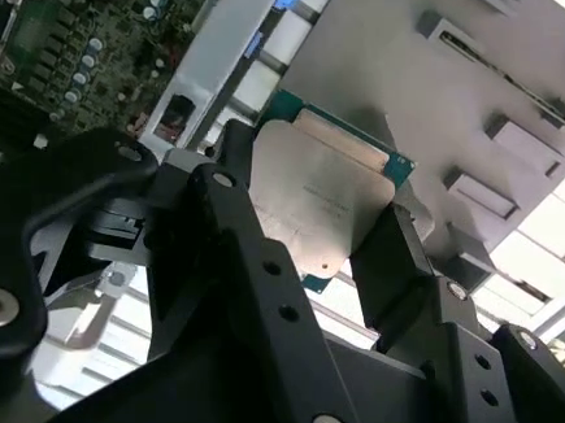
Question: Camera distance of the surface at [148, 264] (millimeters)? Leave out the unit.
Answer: 109

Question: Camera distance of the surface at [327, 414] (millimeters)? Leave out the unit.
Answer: 65

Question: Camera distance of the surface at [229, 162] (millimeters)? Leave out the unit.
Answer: 126

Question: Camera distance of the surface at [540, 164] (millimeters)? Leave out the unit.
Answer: 364

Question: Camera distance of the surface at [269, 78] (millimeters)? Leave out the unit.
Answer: 357

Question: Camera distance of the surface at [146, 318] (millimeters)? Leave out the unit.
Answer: 470

